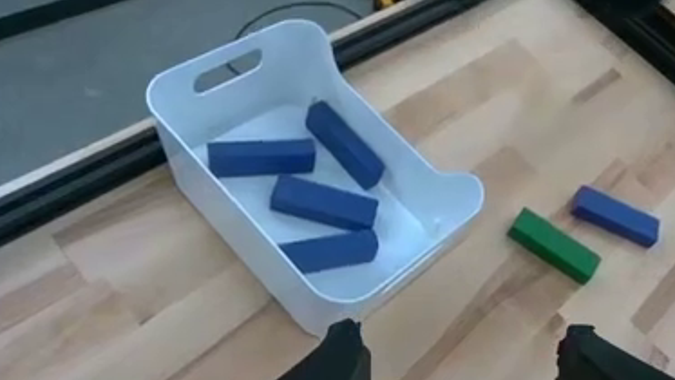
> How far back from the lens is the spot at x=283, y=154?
43.9 centimetres.
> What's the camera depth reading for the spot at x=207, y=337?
37.8 centimetres.
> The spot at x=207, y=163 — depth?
44.4 centimetres.
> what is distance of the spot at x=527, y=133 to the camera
52.2 centimetres.
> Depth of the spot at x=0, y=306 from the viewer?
37.3 centimetres.
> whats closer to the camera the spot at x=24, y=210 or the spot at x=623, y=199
The spot at x=24, y=210.
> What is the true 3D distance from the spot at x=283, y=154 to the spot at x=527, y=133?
22.8 centimetres.
